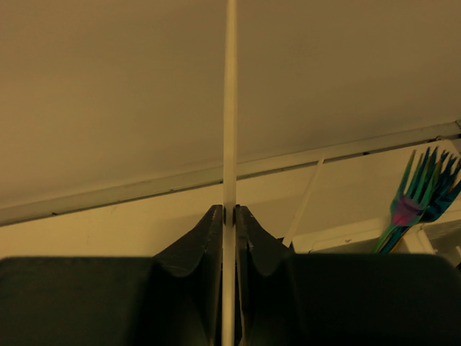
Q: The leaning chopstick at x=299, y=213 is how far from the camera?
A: 368 mm.
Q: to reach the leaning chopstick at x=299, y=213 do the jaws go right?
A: Yes.
